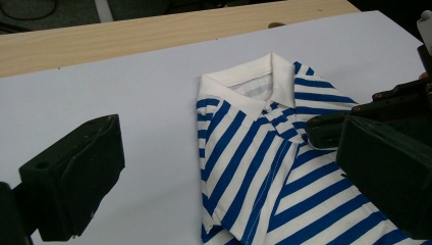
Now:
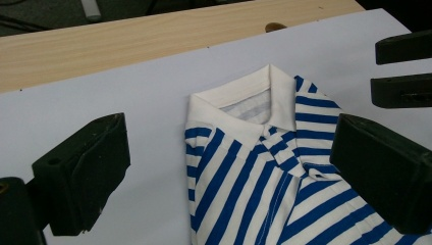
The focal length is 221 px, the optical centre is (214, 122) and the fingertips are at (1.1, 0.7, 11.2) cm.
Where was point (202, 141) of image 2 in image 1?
[211, 109]
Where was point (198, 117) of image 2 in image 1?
[208, 92]
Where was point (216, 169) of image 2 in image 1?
[223, 132]
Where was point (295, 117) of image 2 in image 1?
[295, 96]
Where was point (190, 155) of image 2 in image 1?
[200, 122]
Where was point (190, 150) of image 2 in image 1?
[200, 118]
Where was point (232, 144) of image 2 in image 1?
[238, 114]
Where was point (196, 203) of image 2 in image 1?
[205, 160]
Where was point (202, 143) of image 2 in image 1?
[211, 110]
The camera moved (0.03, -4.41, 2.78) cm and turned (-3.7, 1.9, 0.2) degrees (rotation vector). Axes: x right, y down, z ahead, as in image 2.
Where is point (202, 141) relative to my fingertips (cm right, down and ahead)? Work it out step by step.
In image 1: (211, 109)
Lens distortion: small
Without the rotation = (211, 109) rotated by (3.7, -1.9, -0.2) degrees = (204, 95)
Shift in y = 95 − 141 = -46 px
Pixels from centre = 95 − 122 = -27 px
Depth = (focal length × move down − pixels from centre × move ahead) / shift = (221 × (-4.41) − (-27) × 2.78) / (-46) = (-974.61 − (-75.06)) / (-46) = -899.55 / (-46) = 19.6 cm
Right of the camera = (x − centre x) × depth / focal length = (202 − 214) × 19.6 / 221 = -1.1 cm
Down from the camera = (y − centre y) × depth / focal length = (141 − 122) × 19.6 / 221 = 1.7 cm
Offset = (right, down, depth) − fingertips = (-1.1, 1.7, 19.6) − (1.1, 0.7, 11.2) = (-2.2, 1.0, 8.4) cm
Would the fingertips close on that exact spot? no
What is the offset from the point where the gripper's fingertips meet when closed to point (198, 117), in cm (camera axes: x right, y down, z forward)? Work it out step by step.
In image 1: (208, 92)
Lens distortion: small
Without the rotation = (208, 92) rotated by (3.7, -1.9, -0.2) degrees = (200, 77)
Shift in y = 77 − 117 = -40 px
Pixels from centre = 77 − 122 = -45 px
Depth = (focal length × move down − pixels from centre × move ahead) / shift = (221 × (-4.41) − (-45) × 2.78) / (-40) = (-974.61 − (-125.1)) / (-40) = -849.51 / (-40) = 21.2 cm
Right of the camera = (x − centre x) × depth / focal length = (198 − 214) × 21.2 / 221 = -1.5 cm
Down from the camera = (y − centre y) × depth / focal length = (117 − 122) × 21.2 / 221 = -0.5 cm
Offset = (right, down, depth) − fingertips = (-1.5, -0.5, 21.2) − (1.1, 0.7, 11.2) = (-2.6, -1.2, 10.0) cm
Would the fingertips close on that exact spot? no
